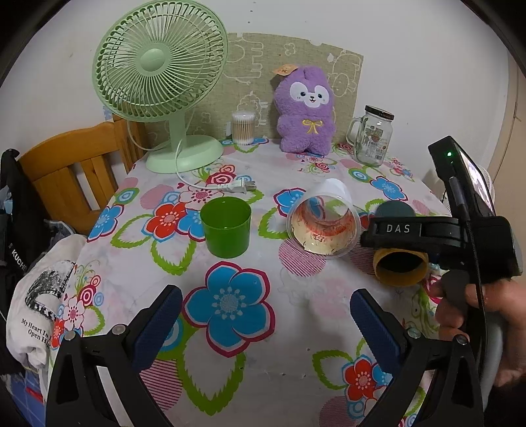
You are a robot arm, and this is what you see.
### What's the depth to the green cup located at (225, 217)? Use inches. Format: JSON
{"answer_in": 8.8}

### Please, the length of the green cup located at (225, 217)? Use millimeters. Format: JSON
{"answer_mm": 67}

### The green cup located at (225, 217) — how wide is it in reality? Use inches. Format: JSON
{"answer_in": 1.8}

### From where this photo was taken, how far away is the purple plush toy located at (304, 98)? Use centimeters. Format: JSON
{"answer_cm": 36.1}

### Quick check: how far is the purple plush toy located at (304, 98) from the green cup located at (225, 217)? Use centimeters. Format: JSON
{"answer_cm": 32.6}

